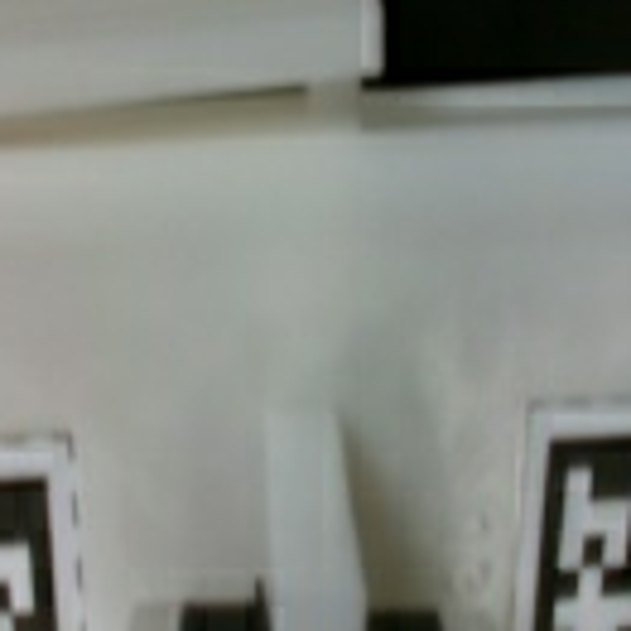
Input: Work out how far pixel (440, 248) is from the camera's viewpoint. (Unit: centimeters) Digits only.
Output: 10.2
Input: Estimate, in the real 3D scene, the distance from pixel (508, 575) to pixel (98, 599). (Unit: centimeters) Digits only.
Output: 5.9
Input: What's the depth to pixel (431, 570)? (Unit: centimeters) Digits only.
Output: 11.3
